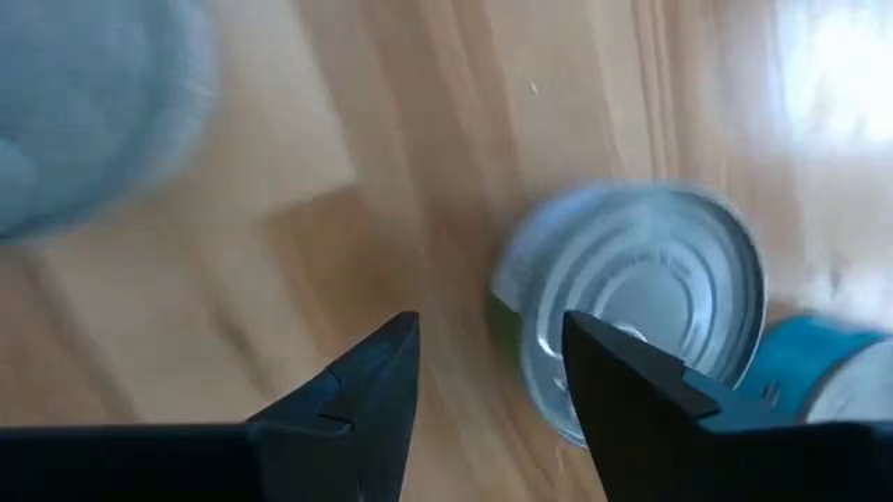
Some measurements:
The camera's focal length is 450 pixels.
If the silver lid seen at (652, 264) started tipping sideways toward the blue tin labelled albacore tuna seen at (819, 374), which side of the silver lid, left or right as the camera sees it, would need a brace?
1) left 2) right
2
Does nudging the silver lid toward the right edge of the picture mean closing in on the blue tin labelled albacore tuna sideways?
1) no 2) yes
2
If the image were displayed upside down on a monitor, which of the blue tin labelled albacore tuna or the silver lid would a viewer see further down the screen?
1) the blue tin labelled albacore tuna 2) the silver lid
2
